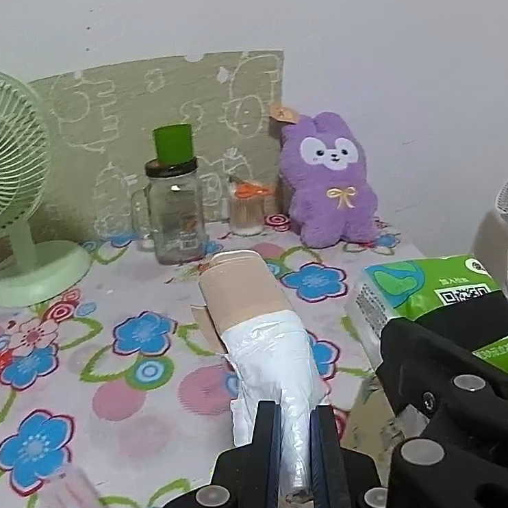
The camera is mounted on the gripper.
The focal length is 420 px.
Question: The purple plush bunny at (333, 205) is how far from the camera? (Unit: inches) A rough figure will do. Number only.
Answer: 23

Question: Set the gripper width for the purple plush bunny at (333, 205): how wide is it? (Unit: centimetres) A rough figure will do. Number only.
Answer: 11

